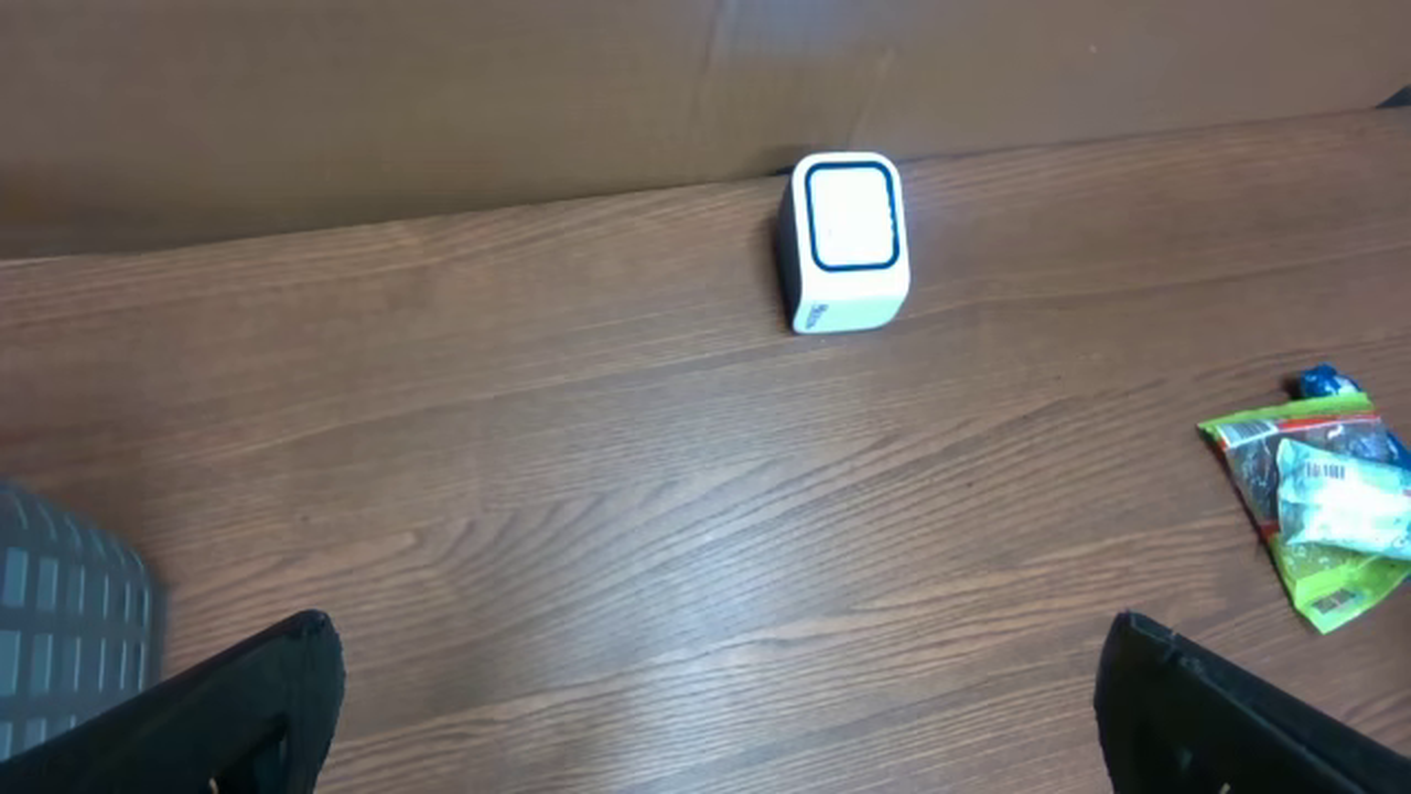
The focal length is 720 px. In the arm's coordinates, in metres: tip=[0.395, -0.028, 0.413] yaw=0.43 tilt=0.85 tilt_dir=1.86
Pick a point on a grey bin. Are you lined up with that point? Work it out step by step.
Grey bin: pixel (80, 592)
Where the gripper would land if it went straight down: (604, 679)
Gap right in the image ≈ -0.271 m
Gap up in the image ≈ 0.036 m
Image right, in the arm's axes = (cos(yaw), sin(yaw)) = (cos(0.43), sin(0.43)) = (0.909, 0.417)
Image up, in the arm's axes = (-sin(yaw), cos(yaw)) = (-0.417, 0.909)
Move = gap right × image right + gap up × image up = -0.271 × (0.909, 0.417) + 0.036 × (-0.417, 0.909) = (-0.261, -0.080) m
Target = tip + move = (0.395, -0.028) + (-0.261, -0.080) = (0.134, -0.108) m
Length of the move = √((-0.261)² + (-0.080)²) = 0.273 m
Lined up (within 0.02 m)? 0.273 ≥ 0.02, so no
